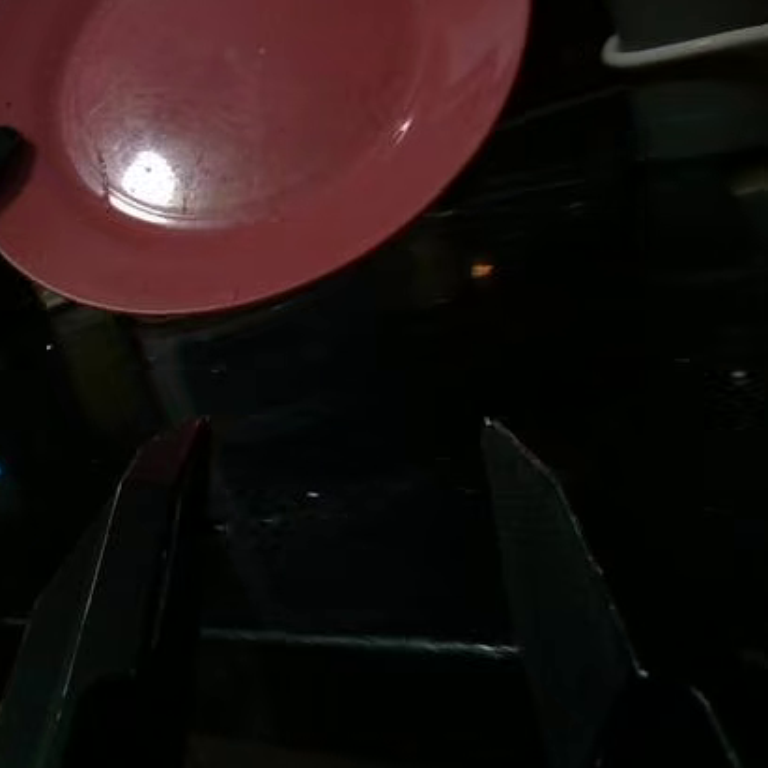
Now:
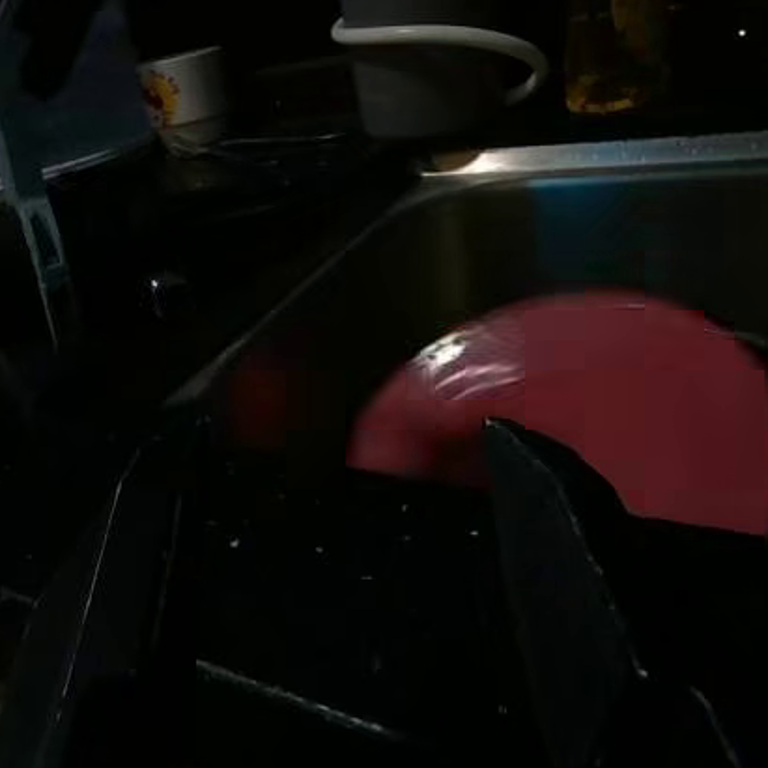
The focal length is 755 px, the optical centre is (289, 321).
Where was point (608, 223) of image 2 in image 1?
out of view
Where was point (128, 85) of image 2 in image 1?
hidden
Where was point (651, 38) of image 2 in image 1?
out of view
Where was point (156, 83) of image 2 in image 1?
hidden
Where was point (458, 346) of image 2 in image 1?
out of view
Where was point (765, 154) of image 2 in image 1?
out of view
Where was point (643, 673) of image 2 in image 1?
on the gripper
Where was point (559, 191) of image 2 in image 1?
out of view
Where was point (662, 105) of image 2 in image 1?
out of view
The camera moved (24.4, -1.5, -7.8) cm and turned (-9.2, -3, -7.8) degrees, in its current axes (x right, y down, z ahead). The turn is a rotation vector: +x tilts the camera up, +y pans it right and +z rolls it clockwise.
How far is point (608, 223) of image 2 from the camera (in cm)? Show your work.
Same point in image 1: out of view, so can't triangulate
Depth by eye ≈ 48.1 cm
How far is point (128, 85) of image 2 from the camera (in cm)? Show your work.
Same point in image 1: hidden, so can't triangulate
Depth by eye ≈ 69.3 cm
